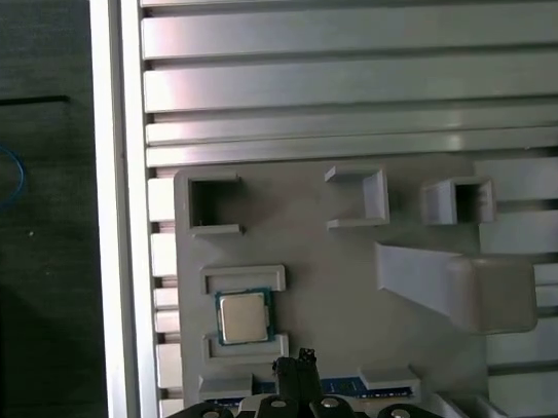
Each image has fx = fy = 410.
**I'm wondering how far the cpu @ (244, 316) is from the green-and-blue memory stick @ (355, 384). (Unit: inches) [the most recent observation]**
3.5

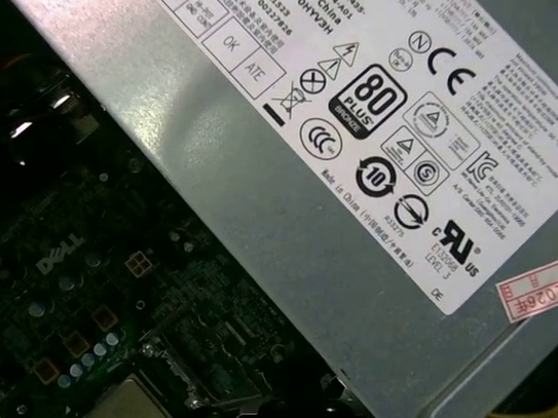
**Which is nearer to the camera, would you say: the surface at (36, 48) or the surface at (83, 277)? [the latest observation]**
surface at (36, 48)

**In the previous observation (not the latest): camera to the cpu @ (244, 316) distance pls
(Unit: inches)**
10.7

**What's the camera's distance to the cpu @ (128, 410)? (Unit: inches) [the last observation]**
7.5

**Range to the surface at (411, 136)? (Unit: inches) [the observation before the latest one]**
12.0

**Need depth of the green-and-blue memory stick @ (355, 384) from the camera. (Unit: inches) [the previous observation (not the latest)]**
10.9

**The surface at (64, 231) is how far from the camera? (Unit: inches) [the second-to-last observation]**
44.5

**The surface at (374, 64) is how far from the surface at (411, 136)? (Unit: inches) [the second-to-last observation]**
2.4

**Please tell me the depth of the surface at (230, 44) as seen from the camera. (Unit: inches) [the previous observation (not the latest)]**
11.9

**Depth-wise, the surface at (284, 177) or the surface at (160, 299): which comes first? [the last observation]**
surface at (284, 177)

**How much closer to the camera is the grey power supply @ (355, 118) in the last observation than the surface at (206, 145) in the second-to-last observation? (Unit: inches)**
9.0

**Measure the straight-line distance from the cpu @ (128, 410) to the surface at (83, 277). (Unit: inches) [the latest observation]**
2.7

